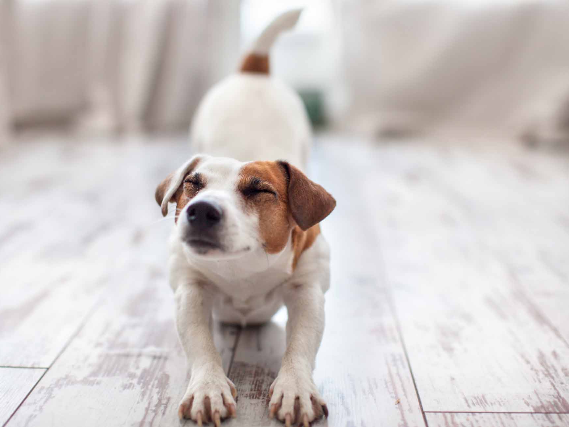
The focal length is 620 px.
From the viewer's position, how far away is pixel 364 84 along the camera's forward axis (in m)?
3.79

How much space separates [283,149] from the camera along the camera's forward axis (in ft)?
5.10

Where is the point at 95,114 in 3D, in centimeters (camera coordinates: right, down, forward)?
(-119, -62, 390)

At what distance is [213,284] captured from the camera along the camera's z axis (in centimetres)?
121

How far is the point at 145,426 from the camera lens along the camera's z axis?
0.96m

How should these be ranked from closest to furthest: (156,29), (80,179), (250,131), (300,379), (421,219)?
(300,379) < (250,131) < (421,219) < (80,179) < (156,29)

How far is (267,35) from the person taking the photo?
196cm

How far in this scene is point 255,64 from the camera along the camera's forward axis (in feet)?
6.47

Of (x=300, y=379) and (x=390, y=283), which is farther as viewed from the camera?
(x=390, y=283)

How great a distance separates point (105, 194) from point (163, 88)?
158cm

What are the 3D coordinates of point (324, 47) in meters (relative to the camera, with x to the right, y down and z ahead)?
(0.26, -1.08, 4.08)

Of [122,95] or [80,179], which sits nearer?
[80,179]

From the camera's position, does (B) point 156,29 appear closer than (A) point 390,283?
No

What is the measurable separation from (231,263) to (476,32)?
10.0 ft

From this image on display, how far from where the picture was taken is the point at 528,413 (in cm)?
101

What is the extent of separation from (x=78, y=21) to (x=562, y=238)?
10.4 ft

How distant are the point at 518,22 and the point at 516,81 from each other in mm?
331

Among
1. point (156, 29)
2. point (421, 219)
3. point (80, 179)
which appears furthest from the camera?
point (156, 29)

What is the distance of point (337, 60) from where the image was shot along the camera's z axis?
3834 millimetres

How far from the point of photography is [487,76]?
3.69m

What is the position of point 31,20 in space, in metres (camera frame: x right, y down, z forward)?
(-1.57, -1.20, 3.85)

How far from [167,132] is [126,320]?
2660 mm

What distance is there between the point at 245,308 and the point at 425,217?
3.64ft
